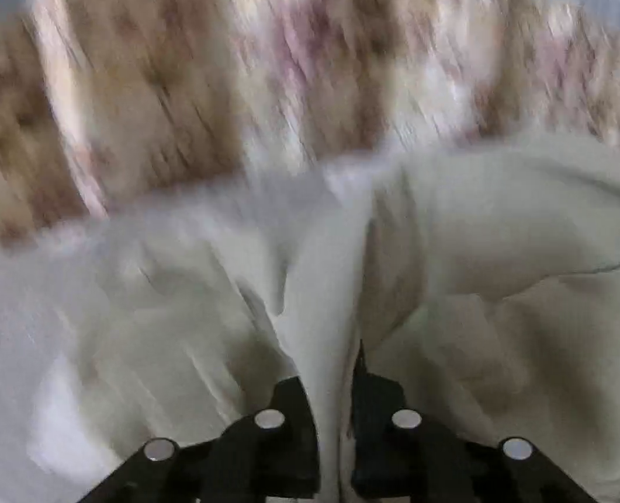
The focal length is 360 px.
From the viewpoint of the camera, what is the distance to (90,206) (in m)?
0.346

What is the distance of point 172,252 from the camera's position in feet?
0.963

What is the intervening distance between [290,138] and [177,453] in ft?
1.400

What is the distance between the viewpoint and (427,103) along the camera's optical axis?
0.497m

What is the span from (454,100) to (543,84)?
0.619 feet

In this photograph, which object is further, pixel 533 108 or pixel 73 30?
pixel 533 108

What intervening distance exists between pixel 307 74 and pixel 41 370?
396 mm

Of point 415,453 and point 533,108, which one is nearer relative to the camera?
point 415,453

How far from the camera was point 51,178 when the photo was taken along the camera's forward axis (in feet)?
1.289

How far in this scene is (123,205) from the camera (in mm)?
355

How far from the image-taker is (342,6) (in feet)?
1.127

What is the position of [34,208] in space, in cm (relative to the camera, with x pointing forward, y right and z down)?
(37.9, -37.5, -5.8)

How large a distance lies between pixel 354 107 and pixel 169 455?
493 millimetres

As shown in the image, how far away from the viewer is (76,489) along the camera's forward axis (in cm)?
14.5

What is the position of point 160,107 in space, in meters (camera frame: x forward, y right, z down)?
(0.361, -0.172, -0.163)

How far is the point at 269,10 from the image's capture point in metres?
0.339

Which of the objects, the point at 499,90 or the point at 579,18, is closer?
the point at 579,18

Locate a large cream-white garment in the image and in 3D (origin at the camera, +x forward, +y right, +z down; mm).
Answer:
(481, 246), at (195, 100, -3)
